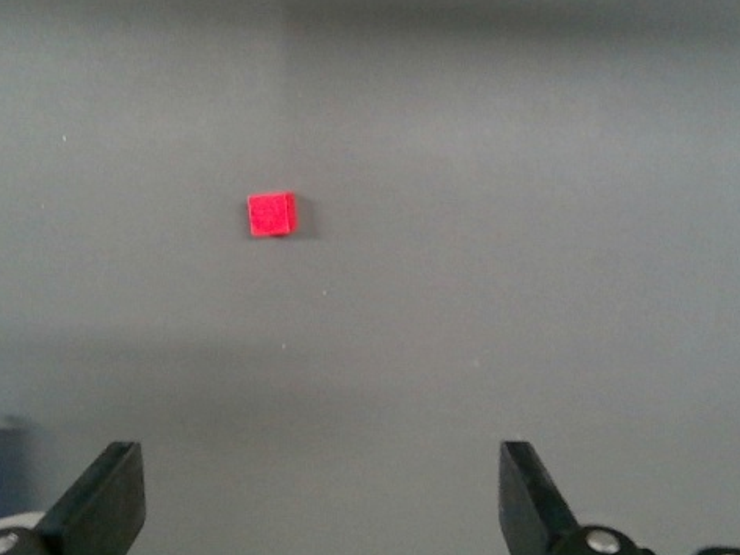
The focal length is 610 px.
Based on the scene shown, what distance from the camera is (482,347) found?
1.971 ft

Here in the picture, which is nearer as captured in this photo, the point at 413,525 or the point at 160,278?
the point at 160,278

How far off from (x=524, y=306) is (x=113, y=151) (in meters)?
0.42

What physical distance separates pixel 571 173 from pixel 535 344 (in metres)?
0.17

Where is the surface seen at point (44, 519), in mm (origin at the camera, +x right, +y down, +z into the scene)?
(-64, 47, 118)

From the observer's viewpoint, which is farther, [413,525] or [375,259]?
[413,525]

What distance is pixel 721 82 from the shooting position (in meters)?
0.56

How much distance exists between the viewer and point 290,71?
0.56m

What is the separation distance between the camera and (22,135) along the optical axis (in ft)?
1.86

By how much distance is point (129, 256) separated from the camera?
0.59 meters

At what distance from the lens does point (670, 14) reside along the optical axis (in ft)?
1.80

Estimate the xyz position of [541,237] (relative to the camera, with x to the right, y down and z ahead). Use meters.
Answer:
(0.163, -0.039, 0.584)

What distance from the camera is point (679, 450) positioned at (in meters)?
0.62

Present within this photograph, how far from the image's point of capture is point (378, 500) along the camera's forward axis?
0.62 metres

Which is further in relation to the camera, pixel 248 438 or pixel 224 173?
pixel 248 438

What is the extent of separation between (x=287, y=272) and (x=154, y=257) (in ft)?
0.43

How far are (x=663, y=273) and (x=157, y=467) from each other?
1.764 feet
